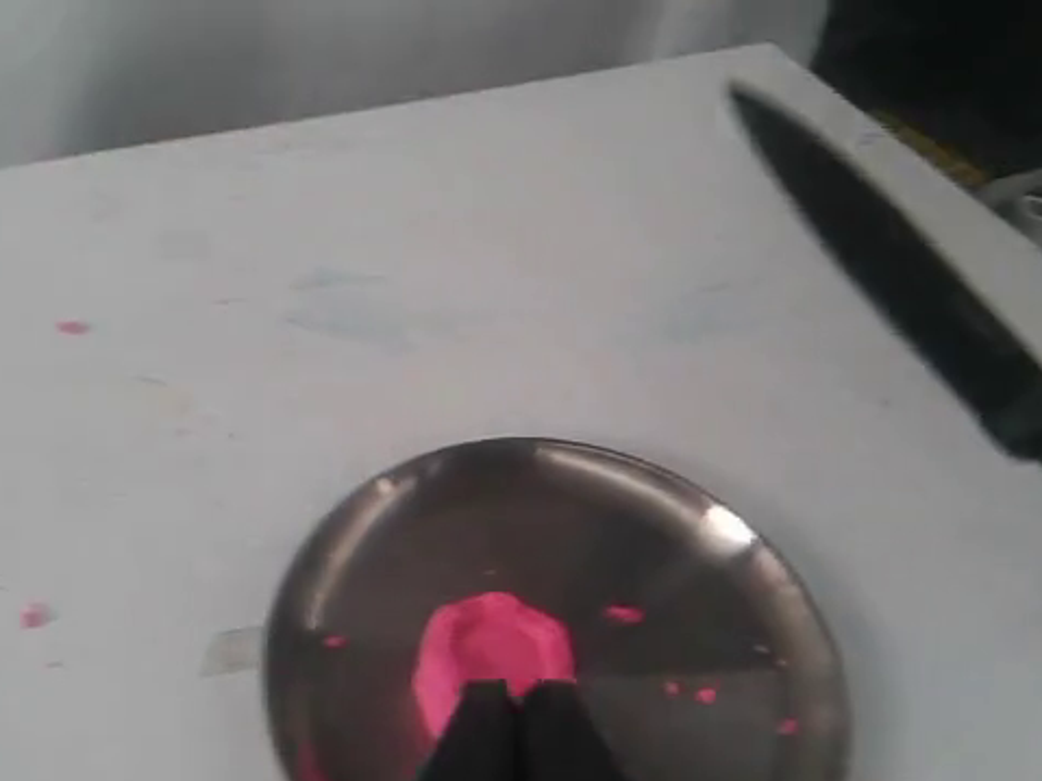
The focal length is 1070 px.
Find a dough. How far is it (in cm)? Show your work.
Position in the image: (497, 642)
Opposite edges: (412, 684), (559, 620)
Size in pixels = √((559 - 412)² + (684 - 620)²) = 160 px
Actual size ≈ 6.8 cm
Depth = focal length × actual size / size in pixels = 1070 × 6.8 / 160 = 45.5 cm
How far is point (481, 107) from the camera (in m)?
0.810
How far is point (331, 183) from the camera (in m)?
0.708
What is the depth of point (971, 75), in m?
2.419
